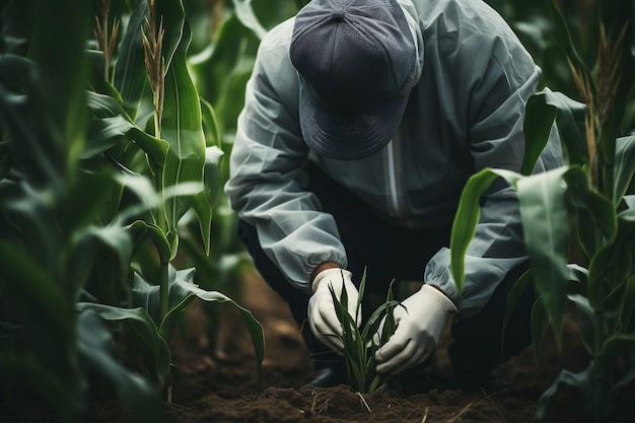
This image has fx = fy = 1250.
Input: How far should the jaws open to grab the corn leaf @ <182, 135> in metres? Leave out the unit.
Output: 0.06
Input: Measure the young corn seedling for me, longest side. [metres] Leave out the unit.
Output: 0.18
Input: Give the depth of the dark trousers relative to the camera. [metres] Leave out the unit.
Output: 2.16
